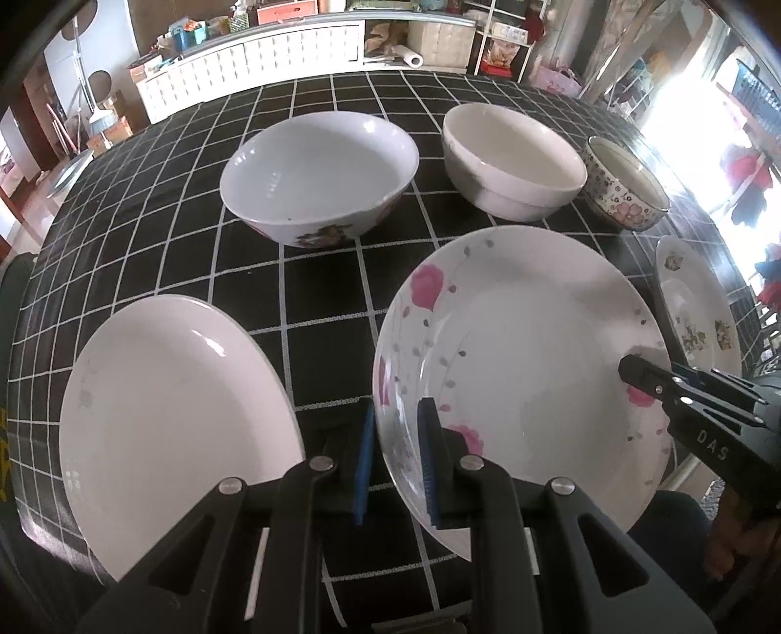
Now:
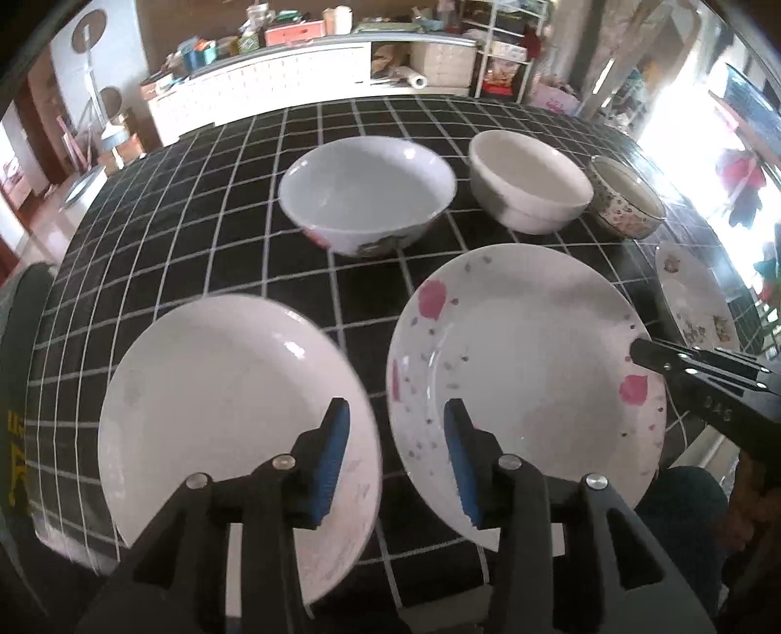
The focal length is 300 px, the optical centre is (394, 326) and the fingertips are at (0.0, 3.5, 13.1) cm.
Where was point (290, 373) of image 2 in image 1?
[225, 379]
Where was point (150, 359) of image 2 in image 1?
[100, 362]
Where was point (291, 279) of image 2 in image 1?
[238, 272]
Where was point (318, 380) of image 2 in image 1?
[249, 386]
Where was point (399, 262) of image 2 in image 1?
[355, 252]
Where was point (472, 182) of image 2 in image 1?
[446, 160]
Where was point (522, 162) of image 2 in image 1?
[505, 139]
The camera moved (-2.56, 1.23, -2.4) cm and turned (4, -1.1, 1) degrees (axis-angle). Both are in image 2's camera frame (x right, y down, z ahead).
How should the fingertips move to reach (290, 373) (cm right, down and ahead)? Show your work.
In image 1: (225, 379)
Lens distortion: too large to triangulate
Depth ≈ 15.6 cm
Right of the camera ≈ -5.7 cm
Down from the camera ≈ 2.6 cm
From the fingertips = (right, down, depth) - fingertips = (-5.7, 2.6, 15.6) - (0.0, 3.5, 13.1) = (-5.7, -0.9, 2.5) cm
Between the fingers? no
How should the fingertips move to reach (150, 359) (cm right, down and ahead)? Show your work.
In image 1: (100, 362)
Lens distortion: too large to triangulate
Depth ≈ 14.1 cm
Right of the camera ≈ -15.4 cm
Down from the camera ≈ 2.1 cm
From the fingertips = (right, down, depth) - fingertips = (-15.4, 2.1, 14.1) - (0.0, 3.5, 13.1) = (-15.4, -1.4, 1.0) cm
Between the fingers? no
